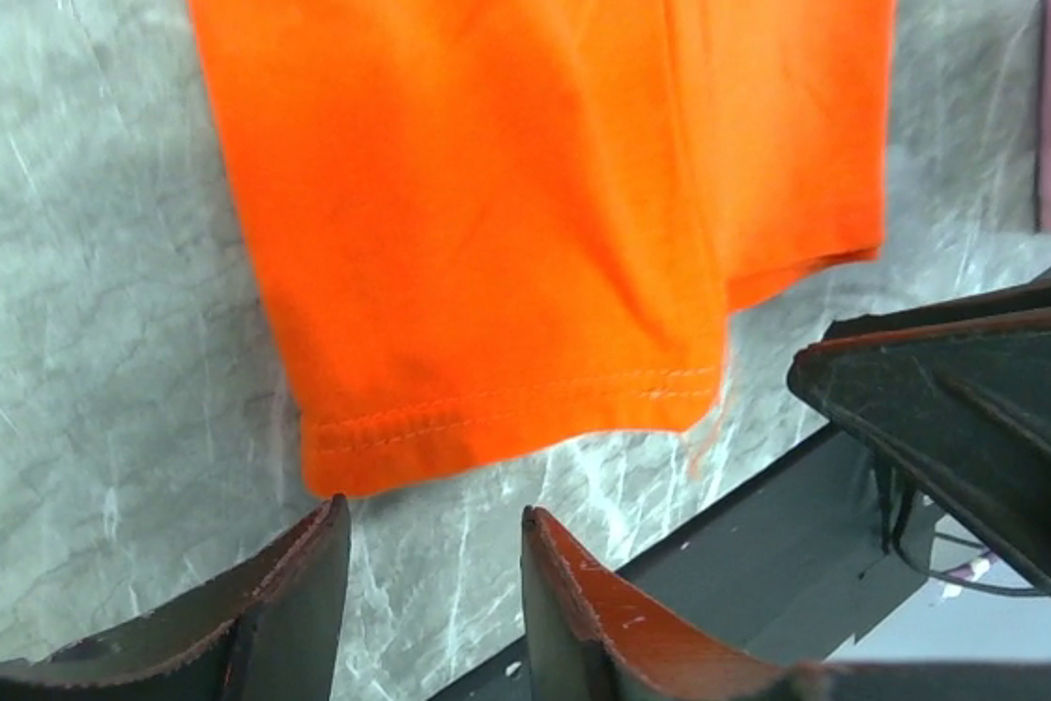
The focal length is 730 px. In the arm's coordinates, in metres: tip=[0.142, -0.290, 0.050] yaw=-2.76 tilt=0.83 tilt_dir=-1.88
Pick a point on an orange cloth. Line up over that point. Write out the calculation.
Orange cloth: pixel (513, 189)
Spot straight below the gripper: (377, 484)
Gap right in the picture ≈ 0.036 m
Gap up in the picture ≈ 0.065 m
Picture right, in the arm's axes = (cos(yaw), sin(yaw)) = (cos(-2.76), sin(-2.76)) = (-0.928, -0.372)
Picture up, in the arm's axes = (-sin(yaw), cos(yaw)) = (0.372, -0.928)
Move = gap right * picture right + gap up * picture up = 0.036 * (-0.928, -0.372) + 0.065 * (0.372, -0.928) = (-0.009, -0.074) m
Target = tip + move = (0.142, -0.290) + (-0.009, -0.074) = (0.133, -0.364) m
Length of the move = sqrt((-0.009)^2 + (-0.074)^2) = 0.075 m
Lined up to begin with (within 0.02 m)? 0.075 >= 0.02, so no
